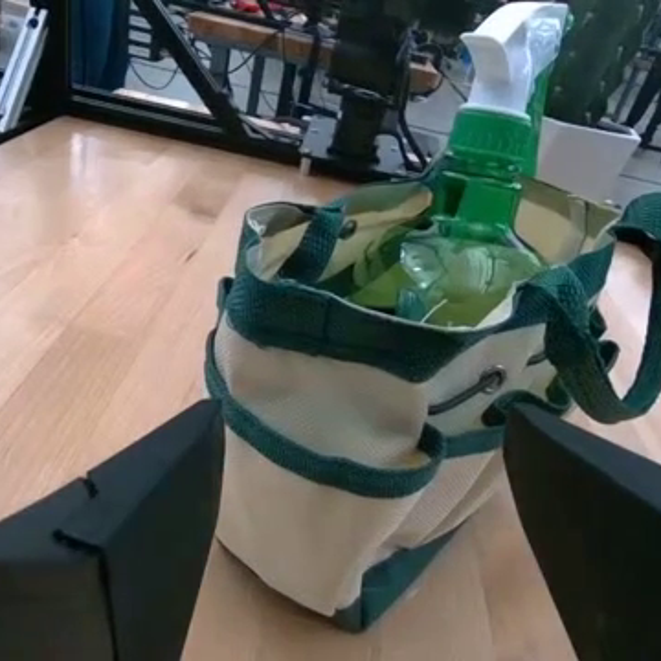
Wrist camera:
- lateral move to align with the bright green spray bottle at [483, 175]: 4.7 centimetres to the right.
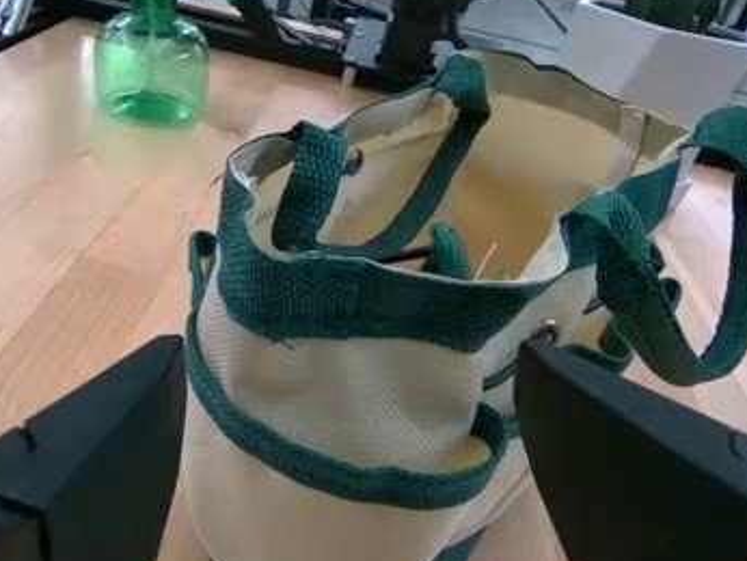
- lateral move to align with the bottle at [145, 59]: 11.8 centimetres to the left.
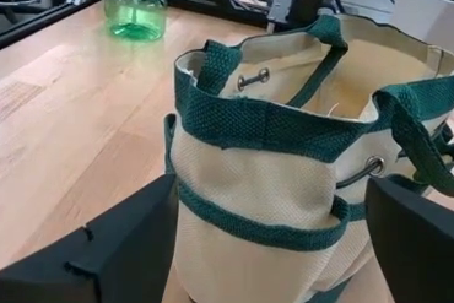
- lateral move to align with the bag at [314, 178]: 1.9 centimetres to the right.
